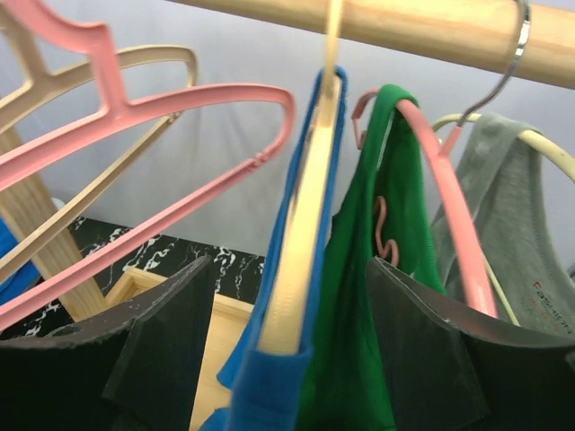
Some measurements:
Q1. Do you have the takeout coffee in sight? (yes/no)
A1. No

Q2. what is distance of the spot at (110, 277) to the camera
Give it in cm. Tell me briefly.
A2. Estimated at 67.8 cm.

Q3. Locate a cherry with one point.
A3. I can't tell, because I don't see any cherry.

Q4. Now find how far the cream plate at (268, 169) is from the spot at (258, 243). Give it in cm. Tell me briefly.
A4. I can't find the cream plate in this picture.

